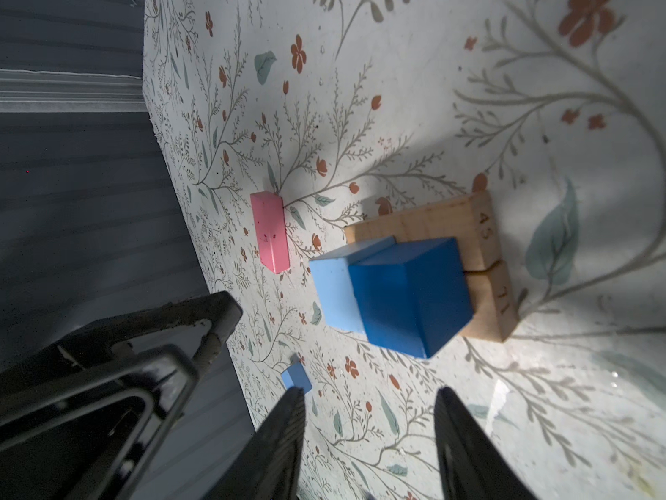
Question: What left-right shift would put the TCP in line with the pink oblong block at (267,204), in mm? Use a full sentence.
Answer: The left/right gap between the gripper fingers and the pink oblong block at (267,204) measures 78 mm left.

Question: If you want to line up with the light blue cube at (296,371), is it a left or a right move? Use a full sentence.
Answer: The light blue cube at (296,371) is positioned to the gripper's left.

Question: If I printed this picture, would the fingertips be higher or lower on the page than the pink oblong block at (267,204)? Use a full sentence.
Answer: The fingertips are lower in the picture.

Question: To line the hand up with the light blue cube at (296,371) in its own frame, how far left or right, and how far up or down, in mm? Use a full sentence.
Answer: The alignment correction needed for the light blue cube at (296,371) in the end effector's frame is 73 mm left and 156 mm down.

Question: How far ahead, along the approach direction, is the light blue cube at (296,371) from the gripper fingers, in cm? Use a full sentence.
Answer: Along the gripper's pointing direction, the light blue cube at (296,371) lies ahead of the fingertips by 14.2 cm.

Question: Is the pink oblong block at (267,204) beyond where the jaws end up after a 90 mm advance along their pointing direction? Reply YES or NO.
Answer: YES

